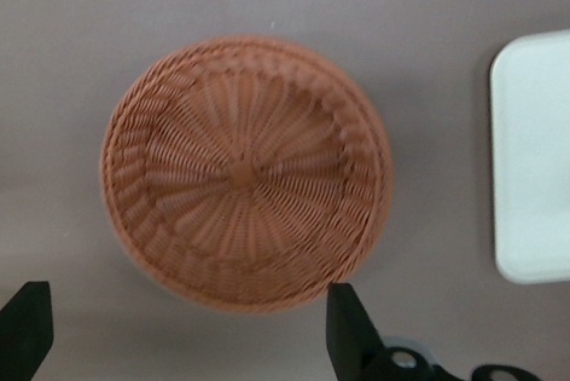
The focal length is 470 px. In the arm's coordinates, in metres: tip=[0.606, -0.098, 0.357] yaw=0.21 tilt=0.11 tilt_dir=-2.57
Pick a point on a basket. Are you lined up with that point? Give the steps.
Basket: pixel (246, 182)
Going straight down, the gripper lands at: (248, 122)
Gap right in the picture: about -0.002 m
Gap up in the picture: about -0.066 m
Picture right, in the arm's axes = (cos(yaw), sin(yaw)) = (cos(0.21), sin(0.21)) = (0.978, 0.208)
Picture up, in the arm's axes = (-sin(yaw), cos(yaw)) = (-0.208, 0.978)
Move = gap right * picture right + gap up * picture up = -0.002 * (0.978, 0.208) + (-0.066) * (-0.208, 0.978) = (0.012, -0.065) m
Target = tip + move = (0.606, -0.098) + (0.012, -0.065) = (0.618, -0.163) m
Distance to move = sqrt(0.012^2 + (-0.065)^2) = 0.066 m
Lined up (within 0.02 m)? 0.066 >= 0.02, so no
